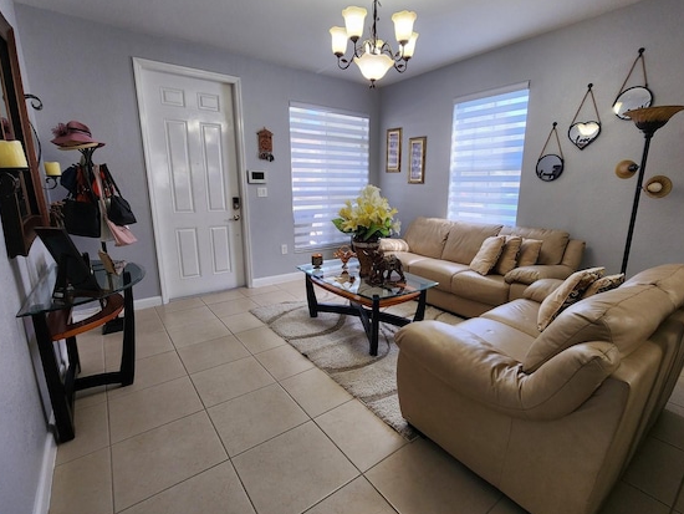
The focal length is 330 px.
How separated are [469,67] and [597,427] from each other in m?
3.66

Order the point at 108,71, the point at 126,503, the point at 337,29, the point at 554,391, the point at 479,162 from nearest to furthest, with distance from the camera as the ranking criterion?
the point at 554,391, the point at 126,503, the point at 337,29, the point at 108,71, the point at 479,162

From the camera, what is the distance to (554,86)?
2860mm

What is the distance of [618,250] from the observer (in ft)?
8.58

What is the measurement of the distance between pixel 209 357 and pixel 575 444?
2.24 m

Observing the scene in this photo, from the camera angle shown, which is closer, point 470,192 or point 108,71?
point 108,71

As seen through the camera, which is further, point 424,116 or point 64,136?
point 424,116

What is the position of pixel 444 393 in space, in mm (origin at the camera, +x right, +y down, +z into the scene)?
(451, 593, 1419)

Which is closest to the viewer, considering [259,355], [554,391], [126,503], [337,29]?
[554,391]

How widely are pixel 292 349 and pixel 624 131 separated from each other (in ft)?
10.3

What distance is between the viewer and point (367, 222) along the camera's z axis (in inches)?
95.8

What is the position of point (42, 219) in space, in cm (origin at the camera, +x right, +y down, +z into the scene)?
(-177, -23, 209)

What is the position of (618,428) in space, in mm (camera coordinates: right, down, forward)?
(829, 512, 943)

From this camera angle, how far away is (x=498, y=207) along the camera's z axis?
11.5ft

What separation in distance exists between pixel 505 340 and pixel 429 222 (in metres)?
2.41

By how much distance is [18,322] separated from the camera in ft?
4.91

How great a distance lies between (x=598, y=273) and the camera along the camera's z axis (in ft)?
5.64

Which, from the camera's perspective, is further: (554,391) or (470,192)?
(470,192)

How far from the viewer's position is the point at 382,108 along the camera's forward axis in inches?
184

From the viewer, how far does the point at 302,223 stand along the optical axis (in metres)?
4.38

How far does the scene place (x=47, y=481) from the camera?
1475mm

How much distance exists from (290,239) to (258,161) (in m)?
1.02

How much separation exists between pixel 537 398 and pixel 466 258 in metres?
2.48
